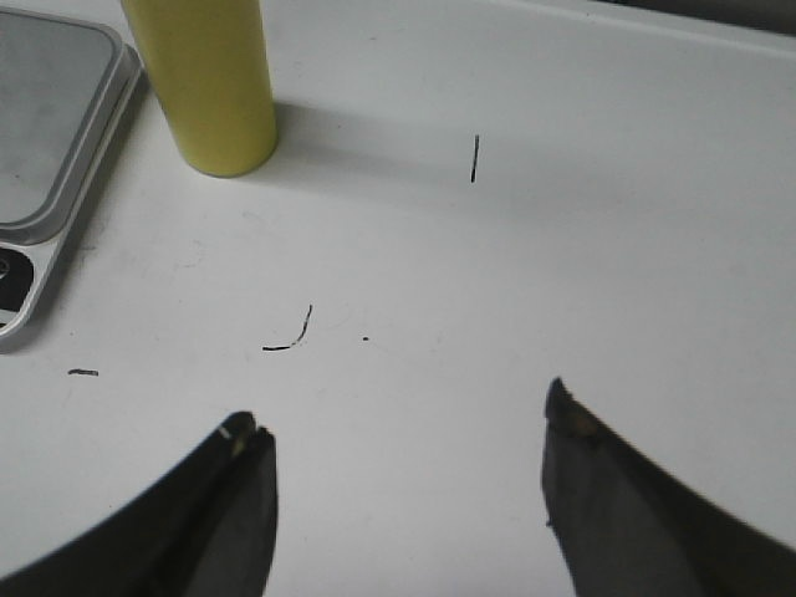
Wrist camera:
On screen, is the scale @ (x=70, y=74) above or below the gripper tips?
above
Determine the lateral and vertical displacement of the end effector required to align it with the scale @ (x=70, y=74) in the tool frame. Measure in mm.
left 193; up 59
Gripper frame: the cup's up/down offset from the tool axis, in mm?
up 74
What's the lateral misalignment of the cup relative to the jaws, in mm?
left 95
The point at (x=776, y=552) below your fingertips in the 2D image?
yes
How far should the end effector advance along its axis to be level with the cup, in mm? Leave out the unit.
209
